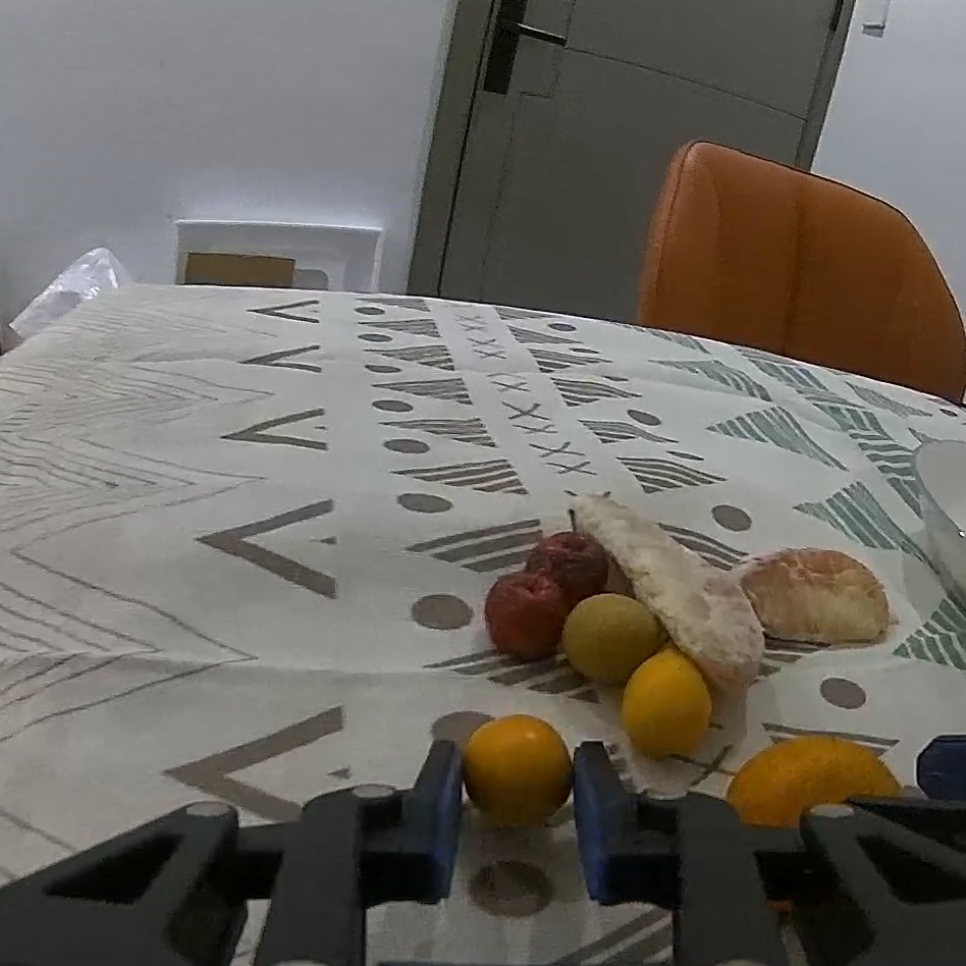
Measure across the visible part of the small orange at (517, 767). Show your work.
Actual size ≈ 2.3 cm
Edge pixels: (517, 714), (517, 828)
Apparent size = 828 - 714 = 114 px
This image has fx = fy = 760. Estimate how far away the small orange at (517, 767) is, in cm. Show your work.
Depth = focal length × actual size / apparent size = 760 × 2.3 / 114 = 15.3 cm
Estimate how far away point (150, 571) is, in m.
0.207
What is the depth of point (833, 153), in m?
1.473
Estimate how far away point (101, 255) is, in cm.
129.5
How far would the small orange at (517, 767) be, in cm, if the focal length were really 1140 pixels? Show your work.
Depth = focal length × actual size / apparent size = 1140 × 2.3 / 114 = 23.0 cm
